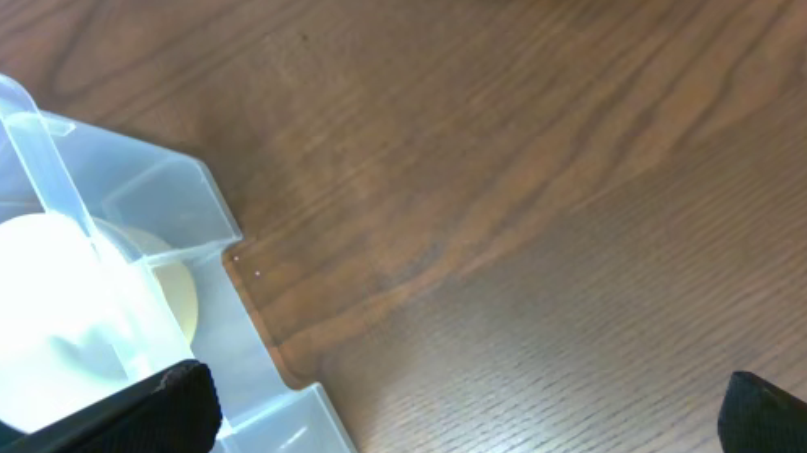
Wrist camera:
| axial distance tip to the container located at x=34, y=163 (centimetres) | 12.6 |
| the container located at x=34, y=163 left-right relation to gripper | left |
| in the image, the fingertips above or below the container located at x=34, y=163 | below |
